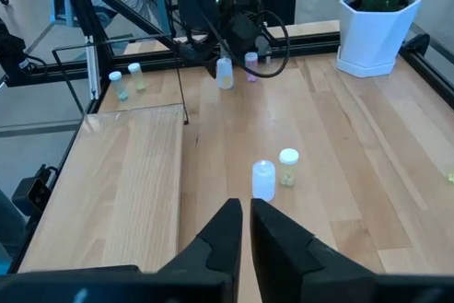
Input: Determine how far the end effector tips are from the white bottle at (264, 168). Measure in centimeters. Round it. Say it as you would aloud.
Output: thirty-one centimetres
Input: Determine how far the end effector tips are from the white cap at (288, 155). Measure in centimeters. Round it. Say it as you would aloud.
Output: thirty-four centimetres
